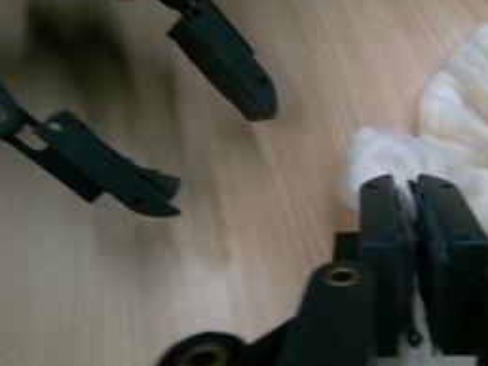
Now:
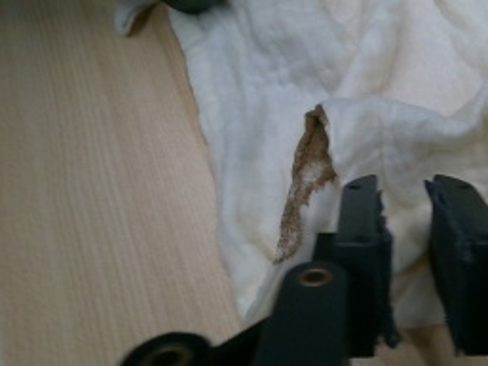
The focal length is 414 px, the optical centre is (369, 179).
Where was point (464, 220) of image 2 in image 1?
on the gripper
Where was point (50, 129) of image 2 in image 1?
[60, 325]
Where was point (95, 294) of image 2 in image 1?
out of view
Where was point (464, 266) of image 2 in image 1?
on the gripper
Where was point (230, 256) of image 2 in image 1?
out of view
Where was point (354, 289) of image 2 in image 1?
on the gripper
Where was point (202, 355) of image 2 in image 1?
on the gripper
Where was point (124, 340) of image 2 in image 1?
out of view
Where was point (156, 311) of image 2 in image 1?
out of view
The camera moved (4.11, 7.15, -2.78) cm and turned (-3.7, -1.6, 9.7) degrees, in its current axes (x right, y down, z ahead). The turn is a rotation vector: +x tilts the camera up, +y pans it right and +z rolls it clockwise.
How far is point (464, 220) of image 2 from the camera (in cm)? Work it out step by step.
In image 1: it moves with the camera, so can't triangulate
Depth by eye ≈ 7.7 cm
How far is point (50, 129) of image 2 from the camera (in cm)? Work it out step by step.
In image 1: (60, 325)
Lens distortion: small
Corrected for the turn = (60, 325) rotated by (3.7, 1.6, -9.7) degrees = (110, 340)
Parallax in y = 340 - 129 = 211 px
Pixels from centre = 340 - 179 = 161 px
Depth = (focal length · move down - pixels from centre · move ahead) / parallax = (414 · 7.15 - 161 · (-2.78)) / 211 = (2960.1 - (-447.58)) / 211 = 3407.68 / 211 = 16.2 cm
